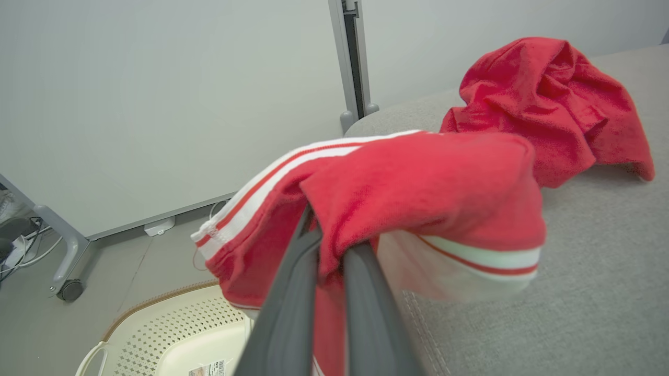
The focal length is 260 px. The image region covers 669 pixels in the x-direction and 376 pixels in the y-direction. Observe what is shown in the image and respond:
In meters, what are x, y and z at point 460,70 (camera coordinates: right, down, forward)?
(0.372, -0.340, 0.725)

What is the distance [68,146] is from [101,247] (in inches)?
16.72

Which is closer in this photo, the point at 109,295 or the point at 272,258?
the point at 272,258

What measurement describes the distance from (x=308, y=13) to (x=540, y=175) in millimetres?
585

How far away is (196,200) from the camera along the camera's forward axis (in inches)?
32.07

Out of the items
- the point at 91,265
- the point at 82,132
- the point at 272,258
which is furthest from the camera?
the point at 91,265

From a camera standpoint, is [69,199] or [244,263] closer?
[244,263]

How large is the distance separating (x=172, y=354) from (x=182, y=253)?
0.313 metres

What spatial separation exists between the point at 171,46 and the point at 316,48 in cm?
33.0

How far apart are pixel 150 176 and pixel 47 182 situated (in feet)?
0.896

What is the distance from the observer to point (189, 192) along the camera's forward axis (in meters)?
0.793

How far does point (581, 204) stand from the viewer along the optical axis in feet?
0.719

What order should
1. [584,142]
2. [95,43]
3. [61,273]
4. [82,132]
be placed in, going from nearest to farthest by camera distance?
1. [584,142]
2. [95,43]
3. [82,132]
4. [61,273]

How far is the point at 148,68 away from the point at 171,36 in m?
0.096

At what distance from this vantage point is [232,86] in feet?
2.084

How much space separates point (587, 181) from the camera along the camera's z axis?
233 millimetres

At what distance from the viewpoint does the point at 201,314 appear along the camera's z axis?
0.535 m

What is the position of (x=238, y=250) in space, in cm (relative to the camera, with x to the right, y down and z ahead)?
(-4.6, 3.1, 12.5)

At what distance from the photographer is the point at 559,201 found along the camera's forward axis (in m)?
0.227

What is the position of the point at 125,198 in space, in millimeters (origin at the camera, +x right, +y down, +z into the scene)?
(-627, 35, 755)

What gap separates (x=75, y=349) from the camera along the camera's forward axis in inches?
23.70

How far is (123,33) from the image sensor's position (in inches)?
20.48

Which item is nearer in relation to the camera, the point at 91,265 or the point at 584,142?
the point at 584,142
